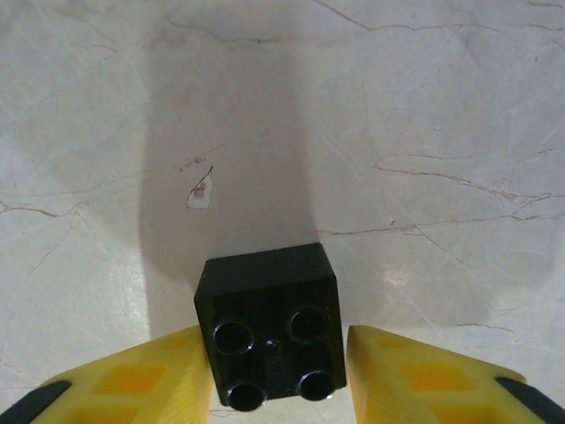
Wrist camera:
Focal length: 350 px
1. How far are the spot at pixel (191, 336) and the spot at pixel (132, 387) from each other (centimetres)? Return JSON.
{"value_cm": 1.7}
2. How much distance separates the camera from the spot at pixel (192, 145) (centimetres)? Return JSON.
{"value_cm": 8.3}
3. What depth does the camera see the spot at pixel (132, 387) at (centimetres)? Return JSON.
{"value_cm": 6.9}
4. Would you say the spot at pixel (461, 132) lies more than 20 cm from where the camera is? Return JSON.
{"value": false}
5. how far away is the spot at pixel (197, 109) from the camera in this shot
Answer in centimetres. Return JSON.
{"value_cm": 8.1}
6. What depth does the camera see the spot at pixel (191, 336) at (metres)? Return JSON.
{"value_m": 0.082}
